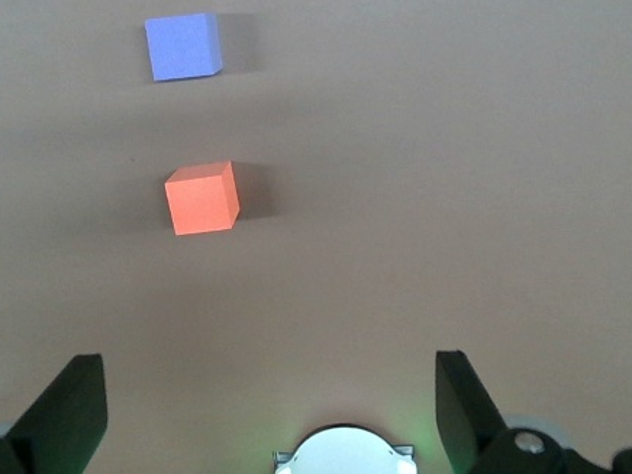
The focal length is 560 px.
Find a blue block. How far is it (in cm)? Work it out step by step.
Location: (183, 42)
Edges: (180, 17), (187, 77)
Span in the image = √((187 - 180)² + (77 - 17)²) = 60 px
Real span ≈ 5.9 cm
Depth = focal length · real span / span in the image = 560 · 5.9 / 60 = 55.1 cm
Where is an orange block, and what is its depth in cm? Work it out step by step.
Location: (199, 190)
Edges: (198, 165), (207, 231)
Span in the image = √((207 - 198)² + (231 - 165)²) = 67 px
Real span ≈ 7.4 cm
Depth = focal length · real span / span in the image = 560 · 7.4 / 67 = 61.9 cm
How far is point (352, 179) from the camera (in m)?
0.65
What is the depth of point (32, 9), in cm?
60.5
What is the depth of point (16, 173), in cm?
65.5
